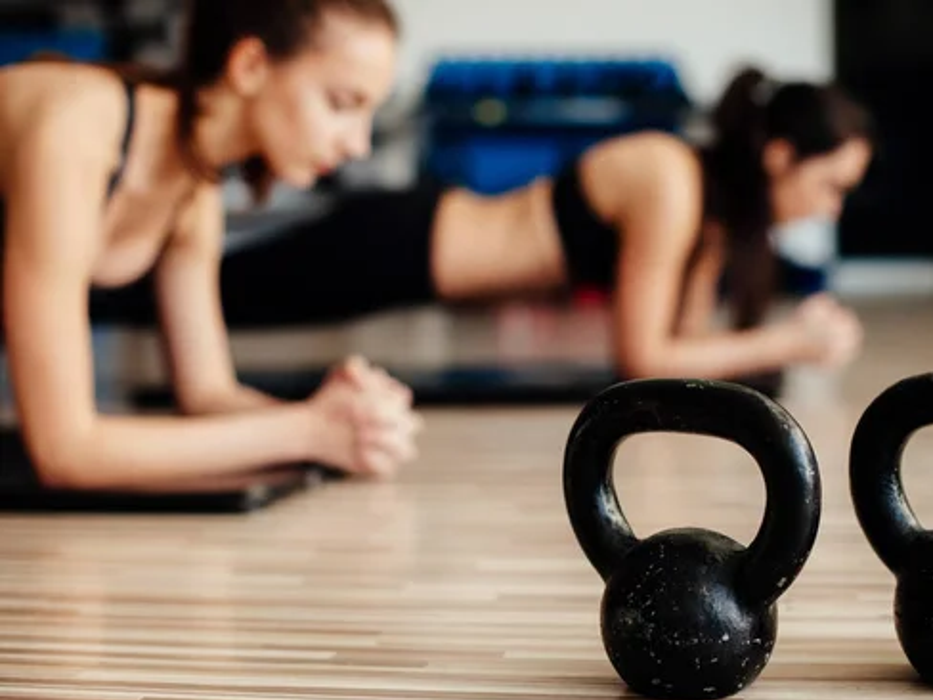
How wide does the black kettlebell at (x=691, y=572) measure? A rough figure will do.
=> Roughly 0.2 m.
Can you estimate how far the black kettlebell at (x=691, y=572) is from the dark object on floor at (x=454, y=385)? A rough figure will do.
=> Roughly 1.9 m.
Farther one, the black kettlebell at (x=691, y=572) or the black leggings?
=> The black leggings.
